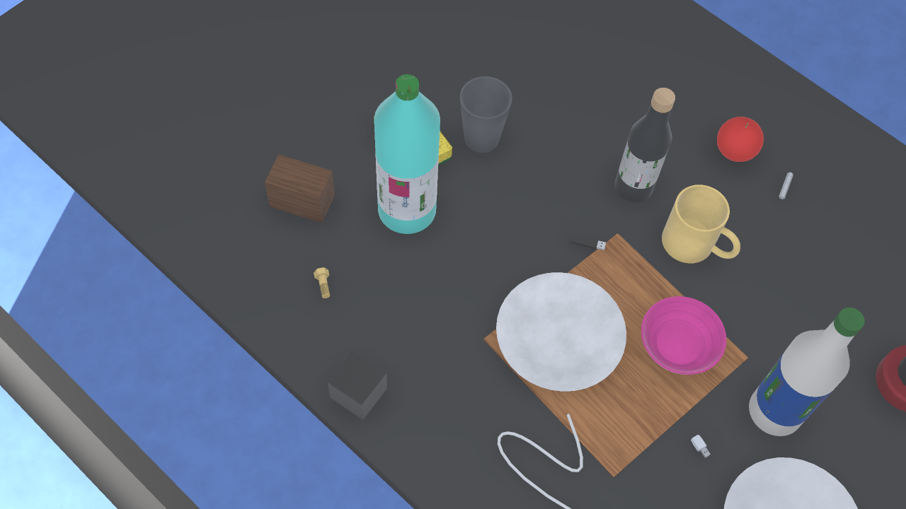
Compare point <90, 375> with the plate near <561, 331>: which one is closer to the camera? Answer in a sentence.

When point <90, 375> and the plate near <561, 331> are compared by distance to the camera, the closer is the plate near <561, 331>.

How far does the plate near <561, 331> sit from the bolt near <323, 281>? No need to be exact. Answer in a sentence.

The distance separating the bolt near <323, 281> and the plate near <561, 331> is roughly 35cm.

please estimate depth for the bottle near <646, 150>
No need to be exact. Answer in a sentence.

From where the picture was taken, the bottle near <646, 150> is about 159cm away.

